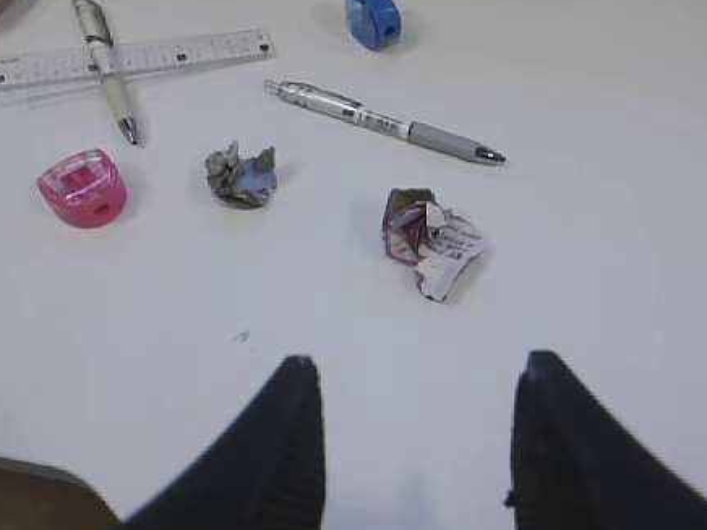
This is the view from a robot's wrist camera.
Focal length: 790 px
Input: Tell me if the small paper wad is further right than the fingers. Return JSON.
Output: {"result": true}
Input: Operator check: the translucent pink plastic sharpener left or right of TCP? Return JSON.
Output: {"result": "left"}
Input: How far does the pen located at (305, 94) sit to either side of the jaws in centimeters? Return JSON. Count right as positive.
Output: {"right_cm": -5.7}
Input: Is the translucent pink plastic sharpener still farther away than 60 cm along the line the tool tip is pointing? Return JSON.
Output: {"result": false}
